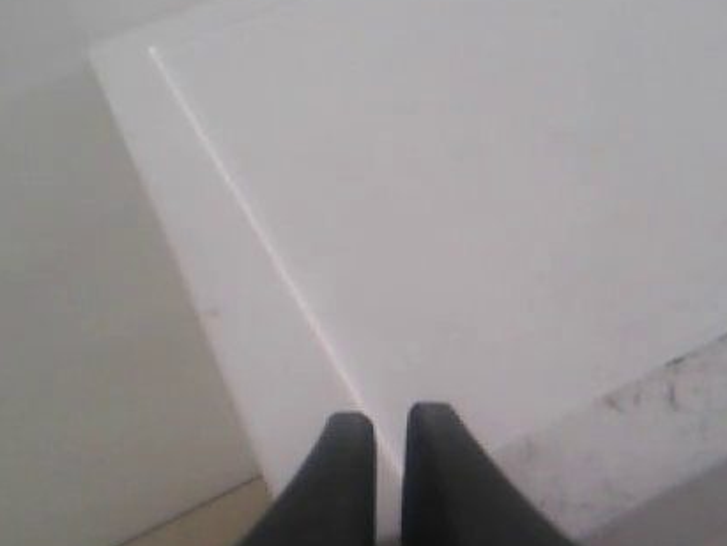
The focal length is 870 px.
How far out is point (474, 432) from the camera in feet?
0.48

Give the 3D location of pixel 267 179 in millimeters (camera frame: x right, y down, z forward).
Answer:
(-24, -24, 221)

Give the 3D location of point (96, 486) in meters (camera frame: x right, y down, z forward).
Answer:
(-0.121, 0.097, 0.402)

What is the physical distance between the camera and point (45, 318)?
1.155ft

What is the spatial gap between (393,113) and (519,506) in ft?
0.53

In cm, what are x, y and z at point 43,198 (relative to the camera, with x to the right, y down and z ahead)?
(-11.8, -2.7, 32.7)

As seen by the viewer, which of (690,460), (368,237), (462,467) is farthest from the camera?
(368,237)

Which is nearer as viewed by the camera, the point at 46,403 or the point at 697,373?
the point at 697,373

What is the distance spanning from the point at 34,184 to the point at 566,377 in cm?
23.7

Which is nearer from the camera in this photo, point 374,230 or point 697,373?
point 697,373

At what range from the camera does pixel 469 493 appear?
90mm

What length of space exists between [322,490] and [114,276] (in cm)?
28.2

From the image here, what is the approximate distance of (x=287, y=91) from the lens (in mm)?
258

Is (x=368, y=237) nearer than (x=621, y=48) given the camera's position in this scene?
Yes

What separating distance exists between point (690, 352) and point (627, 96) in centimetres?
9.3

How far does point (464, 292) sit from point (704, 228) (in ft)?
0.16

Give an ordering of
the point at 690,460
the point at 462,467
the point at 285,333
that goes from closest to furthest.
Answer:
the point at 462,467
the point at 690,460
the point at 285,333

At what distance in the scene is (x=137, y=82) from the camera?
0.912 feet

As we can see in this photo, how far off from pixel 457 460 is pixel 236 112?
177mm

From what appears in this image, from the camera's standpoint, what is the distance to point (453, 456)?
98 mm

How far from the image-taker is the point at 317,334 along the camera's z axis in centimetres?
17.0

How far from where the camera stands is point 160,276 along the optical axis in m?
0.36

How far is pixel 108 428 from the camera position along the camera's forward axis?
390 millimetres
